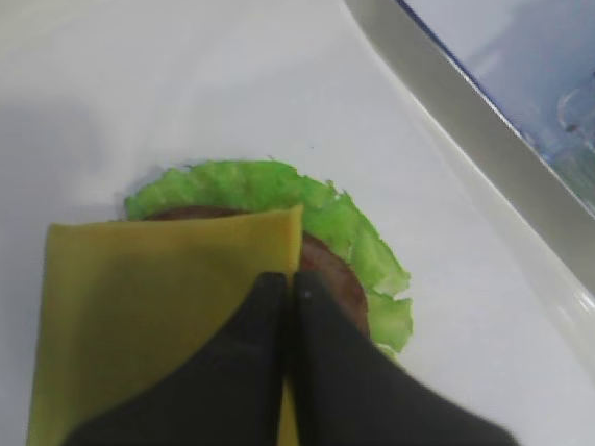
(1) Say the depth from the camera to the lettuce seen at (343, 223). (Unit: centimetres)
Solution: I'd estimate 17 cm.
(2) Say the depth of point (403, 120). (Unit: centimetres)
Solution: I'd estimate 20 cm.
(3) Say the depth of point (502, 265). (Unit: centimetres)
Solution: I'd estimate 20 cm.
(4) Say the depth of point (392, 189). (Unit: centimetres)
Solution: I'd estimate 20 cm.
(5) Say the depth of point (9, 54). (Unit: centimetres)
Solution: I'd estimate 21 cm.
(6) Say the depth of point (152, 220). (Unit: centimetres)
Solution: I'd estimate 17 cm.
